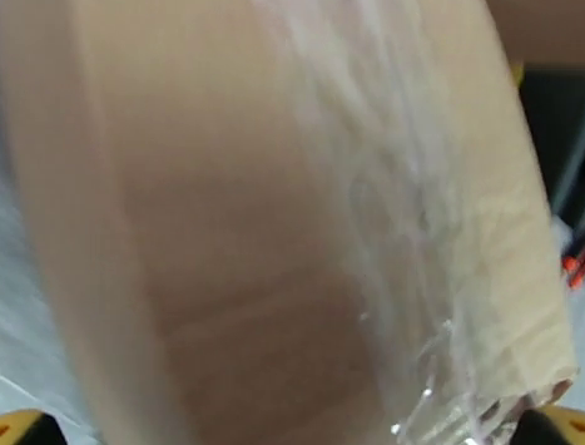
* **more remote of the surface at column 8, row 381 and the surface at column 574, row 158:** the surface at column 8, row 381
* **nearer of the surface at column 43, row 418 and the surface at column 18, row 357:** the surface at column 43, row 418
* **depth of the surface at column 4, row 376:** 0.204 m
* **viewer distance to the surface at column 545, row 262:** 0.128 m
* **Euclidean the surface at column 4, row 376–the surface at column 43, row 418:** 0.148 m
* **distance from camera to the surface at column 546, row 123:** 0.171 m
